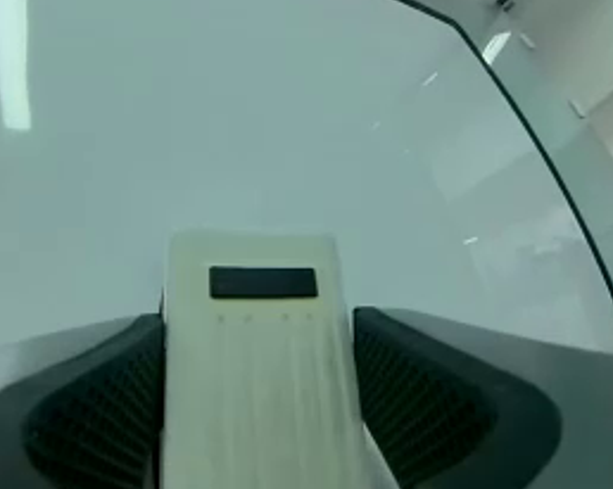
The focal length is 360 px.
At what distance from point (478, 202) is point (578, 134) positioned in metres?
1.041

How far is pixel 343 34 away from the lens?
0.832 ft

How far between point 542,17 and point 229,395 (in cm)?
290.2

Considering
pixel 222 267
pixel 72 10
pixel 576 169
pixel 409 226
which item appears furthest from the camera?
pixel 576 169

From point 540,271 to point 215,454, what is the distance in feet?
0.952

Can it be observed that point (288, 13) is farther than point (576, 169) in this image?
No

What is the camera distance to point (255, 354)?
0.094 m

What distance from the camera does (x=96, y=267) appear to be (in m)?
0.113

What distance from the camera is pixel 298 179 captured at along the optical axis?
17.7cm

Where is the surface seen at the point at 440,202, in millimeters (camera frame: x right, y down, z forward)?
(90, -25, 238)

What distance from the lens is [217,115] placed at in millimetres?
163

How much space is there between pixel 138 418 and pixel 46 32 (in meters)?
0.168

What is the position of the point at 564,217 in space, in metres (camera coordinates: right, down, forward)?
(0.277, -0.016, 0.357)

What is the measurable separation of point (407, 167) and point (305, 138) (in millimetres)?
79

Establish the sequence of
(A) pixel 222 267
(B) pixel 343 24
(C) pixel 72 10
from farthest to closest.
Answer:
(B) pixel 343 24, (C) pixel 72 10, (A) pixel 222 267

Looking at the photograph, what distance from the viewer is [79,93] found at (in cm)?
12.5

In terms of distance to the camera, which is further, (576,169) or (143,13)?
(576,169)

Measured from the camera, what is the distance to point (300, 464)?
9.0 cm

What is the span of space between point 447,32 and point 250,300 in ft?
1.457

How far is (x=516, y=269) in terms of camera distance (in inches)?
10.35

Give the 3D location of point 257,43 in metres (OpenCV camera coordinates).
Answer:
(-0.028, -0.124, 0.197)

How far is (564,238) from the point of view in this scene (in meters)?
0.335
